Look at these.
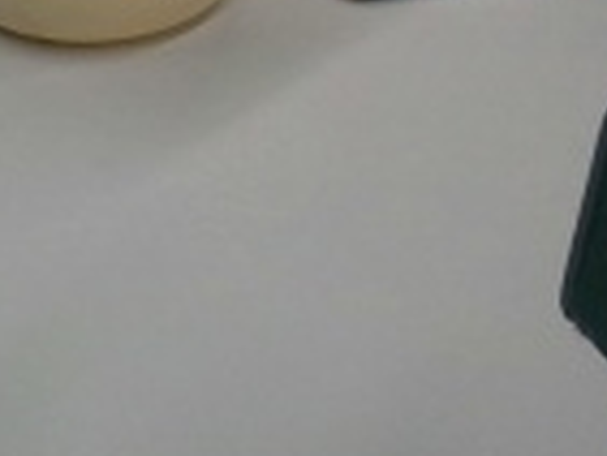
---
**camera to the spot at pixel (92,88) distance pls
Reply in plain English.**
That's 0.279 meters.

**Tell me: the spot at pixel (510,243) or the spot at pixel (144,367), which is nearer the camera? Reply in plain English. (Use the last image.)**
The spot at pixel (144,367) is in front.

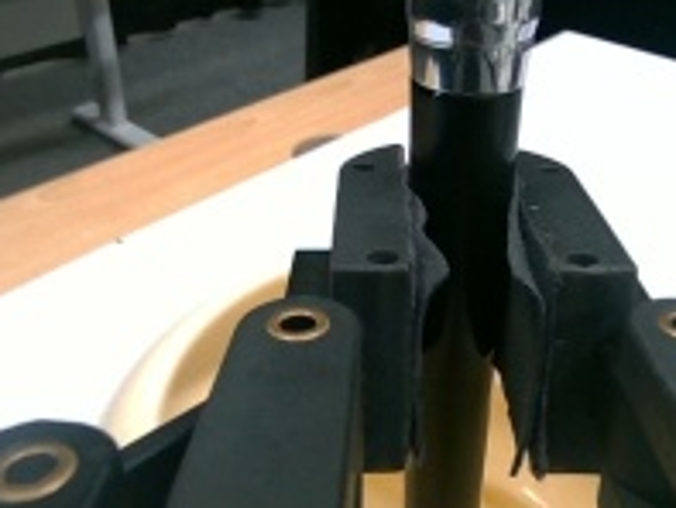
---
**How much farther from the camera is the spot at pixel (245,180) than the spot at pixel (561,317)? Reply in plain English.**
I'd say 0.324 meters.

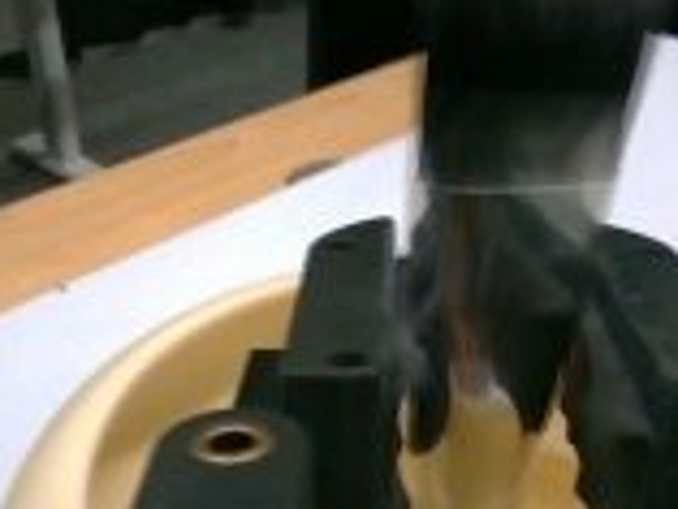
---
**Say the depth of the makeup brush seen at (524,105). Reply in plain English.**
Depth: 0.089 meters.

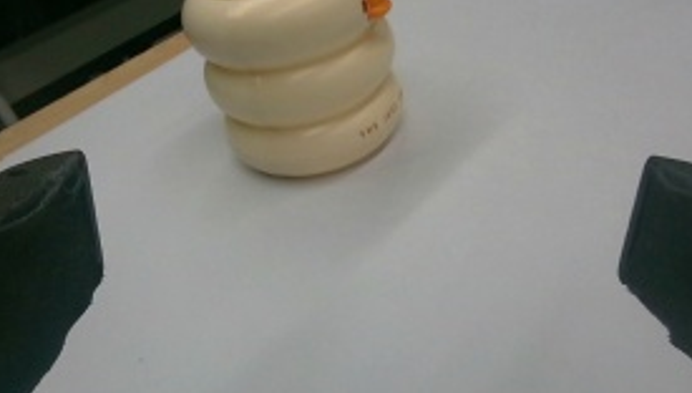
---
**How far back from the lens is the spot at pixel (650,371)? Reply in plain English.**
Depth: 0.181 meters.

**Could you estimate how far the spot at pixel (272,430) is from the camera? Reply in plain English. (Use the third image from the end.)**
Roughly 0.063 meters.

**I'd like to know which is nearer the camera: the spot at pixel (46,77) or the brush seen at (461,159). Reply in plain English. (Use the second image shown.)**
The brush seen at (461,159) is in front.

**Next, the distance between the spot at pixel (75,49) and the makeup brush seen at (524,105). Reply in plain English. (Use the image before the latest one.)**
It comes to 2.371 meters.

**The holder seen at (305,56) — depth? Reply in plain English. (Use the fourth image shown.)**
0.248 meters.

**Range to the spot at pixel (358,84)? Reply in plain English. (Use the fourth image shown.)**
Looks like 0.266 meters.

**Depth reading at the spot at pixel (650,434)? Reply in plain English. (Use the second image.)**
0.070 meters, roughly.

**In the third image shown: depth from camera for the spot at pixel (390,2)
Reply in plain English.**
Maybe 1.403 meters.

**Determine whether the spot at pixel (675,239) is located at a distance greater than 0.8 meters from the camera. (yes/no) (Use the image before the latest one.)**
no

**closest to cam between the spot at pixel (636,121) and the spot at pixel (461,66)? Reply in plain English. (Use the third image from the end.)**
It's the spot at pixel (461,66).

